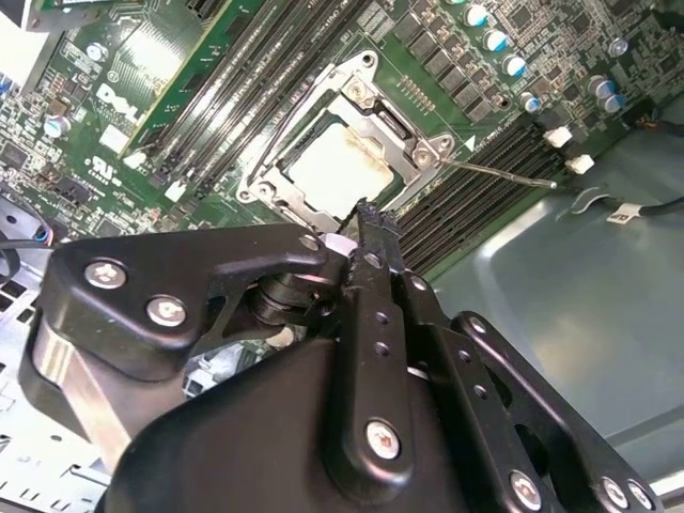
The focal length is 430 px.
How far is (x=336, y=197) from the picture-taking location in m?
0.223

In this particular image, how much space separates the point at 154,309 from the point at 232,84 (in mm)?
157

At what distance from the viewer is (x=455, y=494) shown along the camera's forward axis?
6.7 centimetres

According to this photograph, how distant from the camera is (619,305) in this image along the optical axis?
16.7 cm

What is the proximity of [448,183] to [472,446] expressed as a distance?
0.172 metres

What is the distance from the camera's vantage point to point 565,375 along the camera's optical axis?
0.166m

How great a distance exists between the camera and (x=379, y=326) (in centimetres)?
8.8

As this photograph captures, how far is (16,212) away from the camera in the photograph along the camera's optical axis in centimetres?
25.1

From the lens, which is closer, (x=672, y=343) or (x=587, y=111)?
(x=672, y=343)

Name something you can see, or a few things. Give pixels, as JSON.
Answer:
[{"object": "steel wire lever", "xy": [502, 174]}]

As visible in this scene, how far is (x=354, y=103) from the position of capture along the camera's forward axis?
0.201m

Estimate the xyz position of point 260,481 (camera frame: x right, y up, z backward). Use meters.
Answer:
(-0.010, -0.030, -0.055)

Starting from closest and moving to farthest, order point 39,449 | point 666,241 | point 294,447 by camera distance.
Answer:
point 294,447, point 666,241, point 39,449

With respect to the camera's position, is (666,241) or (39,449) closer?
(666,241)

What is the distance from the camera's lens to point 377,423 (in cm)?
6.4

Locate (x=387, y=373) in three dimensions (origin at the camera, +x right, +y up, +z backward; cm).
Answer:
(0.9, -2.1, -7.6)

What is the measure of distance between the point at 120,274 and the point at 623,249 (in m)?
0.194

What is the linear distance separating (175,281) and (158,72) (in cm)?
16.0
